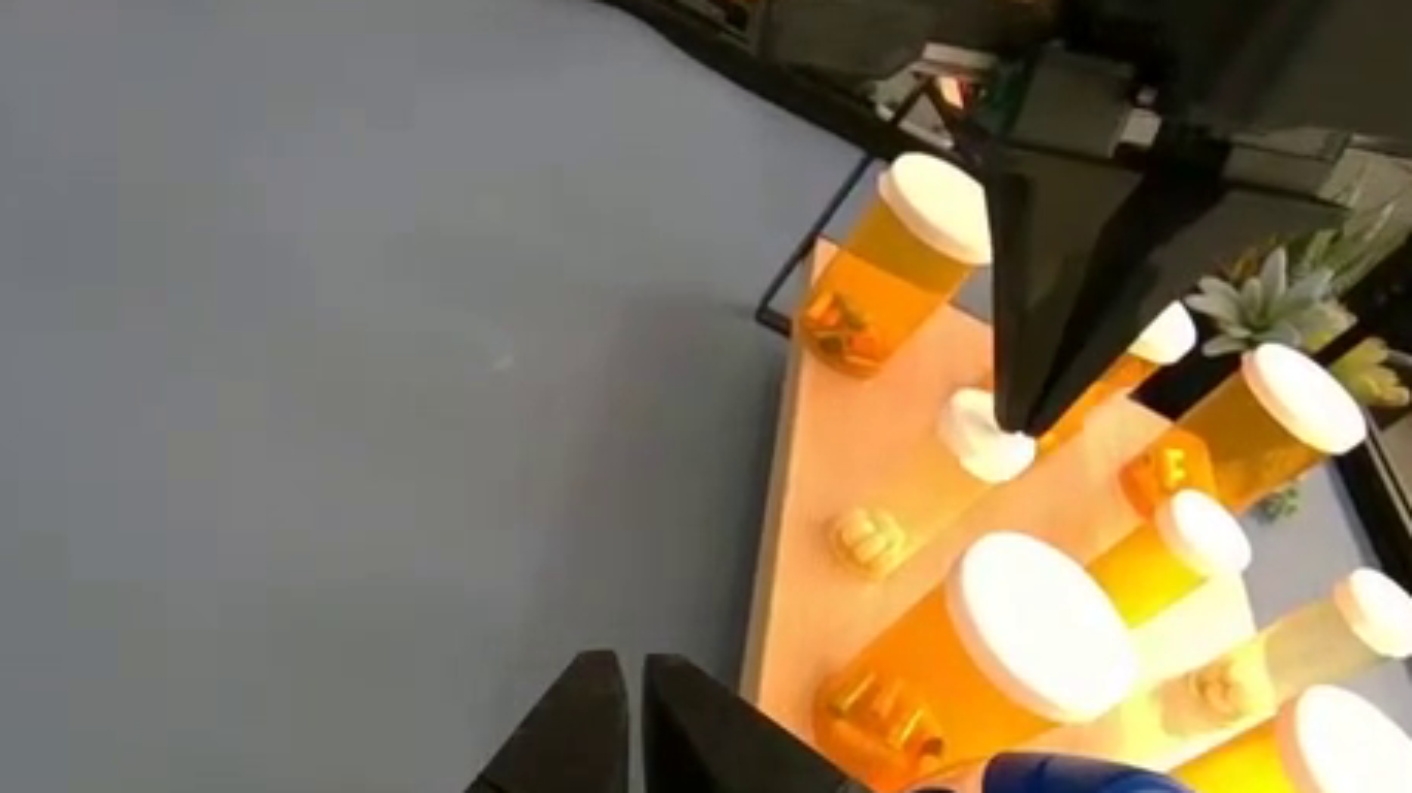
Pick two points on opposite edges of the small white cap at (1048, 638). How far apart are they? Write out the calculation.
Actual size ≈ 4.4 cm
Opposite edges: (968, 548), (1110, 708)
Size in the image = √((1110 - 968)² + (708 - 548)²) = 214 px
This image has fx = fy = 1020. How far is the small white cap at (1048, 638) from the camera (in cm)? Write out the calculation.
Distance = focal length × actual size / size in the image = 1020 × 4.4 / 214 = 21.0 cm
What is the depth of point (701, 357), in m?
0.411
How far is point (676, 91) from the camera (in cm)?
52.4
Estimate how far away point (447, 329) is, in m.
0.366
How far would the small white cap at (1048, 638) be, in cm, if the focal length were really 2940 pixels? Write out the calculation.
Distance = focal length × actual size / size in the image = 2940 × 4.4 / 214 = 60.4 cm
